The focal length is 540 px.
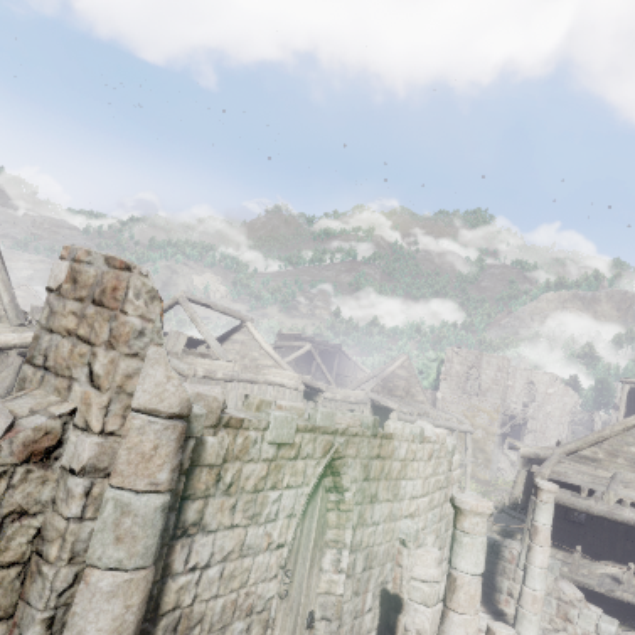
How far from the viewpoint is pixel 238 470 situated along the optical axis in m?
7.14

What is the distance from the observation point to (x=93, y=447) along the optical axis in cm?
491

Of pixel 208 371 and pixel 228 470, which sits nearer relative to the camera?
pixel 228 470

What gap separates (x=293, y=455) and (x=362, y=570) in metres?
3.87

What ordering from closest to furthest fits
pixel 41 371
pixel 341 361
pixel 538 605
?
1. pixel 41 371
2. pixel 538 605
3. pixel 341 361

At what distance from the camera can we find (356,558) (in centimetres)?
1032

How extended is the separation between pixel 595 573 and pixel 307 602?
12548 mm

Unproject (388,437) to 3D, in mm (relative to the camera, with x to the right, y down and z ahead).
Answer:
(1495, 2428, 11116)

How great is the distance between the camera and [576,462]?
19.7m

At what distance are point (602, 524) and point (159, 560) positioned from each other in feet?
59.5

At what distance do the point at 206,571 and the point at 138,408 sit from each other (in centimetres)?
287

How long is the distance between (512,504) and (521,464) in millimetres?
1844

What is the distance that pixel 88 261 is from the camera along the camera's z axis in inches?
215

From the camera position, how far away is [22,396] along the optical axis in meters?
5.30

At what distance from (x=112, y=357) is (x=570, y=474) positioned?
1810 centimetres

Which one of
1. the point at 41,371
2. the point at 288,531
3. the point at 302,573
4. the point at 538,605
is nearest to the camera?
the point at 41,371

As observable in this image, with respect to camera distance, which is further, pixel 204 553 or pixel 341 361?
pixel 341 361

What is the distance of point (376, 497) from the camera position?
427 inches

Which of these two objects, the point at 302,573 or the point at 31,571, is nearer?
the point at 31,571

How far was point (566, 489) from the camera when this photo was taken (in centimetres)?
1967

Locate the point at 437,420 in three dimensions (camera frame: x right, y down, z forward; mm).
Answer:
(8400, 7060, 37187)

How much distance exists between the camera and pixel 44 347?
5.52 metres

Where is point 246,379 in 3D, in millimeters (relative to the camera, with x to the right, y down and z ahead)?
(-3121, 2834, 25472)
